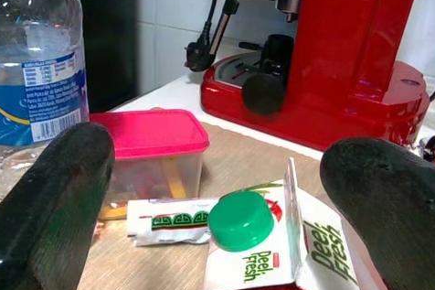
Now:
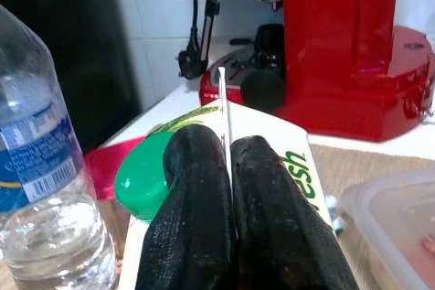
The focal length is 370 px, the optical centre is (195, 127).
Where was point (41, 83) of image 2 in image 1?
[68, 33]
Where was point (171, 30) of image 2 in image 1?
[183, 22]
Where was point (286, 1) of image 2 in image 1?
[301, 15]
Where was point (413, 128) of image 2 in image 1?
hidden
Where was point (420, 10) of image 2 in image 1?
[423, 51]
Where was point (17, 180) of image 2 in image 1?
[27, 118]
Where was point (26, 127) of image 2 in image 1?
[47, 69]
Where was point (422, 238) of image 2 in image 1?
hidden
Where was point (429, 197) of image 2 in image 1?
hidden
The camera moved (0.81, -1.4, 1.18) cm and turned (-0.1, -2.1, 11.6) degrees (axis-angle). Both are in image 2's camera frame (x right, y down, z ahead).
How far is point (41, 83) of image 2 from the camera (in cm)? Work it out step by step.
In image 1: (68, 33)
Lens distortion: small
Without the rotation = (68, 33) rotated by (0.1, 2.1, -11.6) degrees = (67, 59)
Disparity in x = 67 - 41 = 26 px
Pixels from centre = 67 - 195 = -128 px
Depth = (focal length * move right - pixels from centre * move ahead) / disparity = (370 * 0.81 - (-128) * 1.18) / 26 = (299.7 - (-151.04)) / 26 = 450.74 / 26 = 17.3 cm
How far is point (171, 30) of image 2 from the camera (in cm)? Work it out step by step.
In image 1: (183, 22)
Lens distortion: small
Without the rotation = (183, 22) rotated by (0.1, 2.1, -11.6) degrees = (176, 25)
Disparity in x = 176 - 171 = 5 px, too small to triangulate
Depth: about 65.1 cm
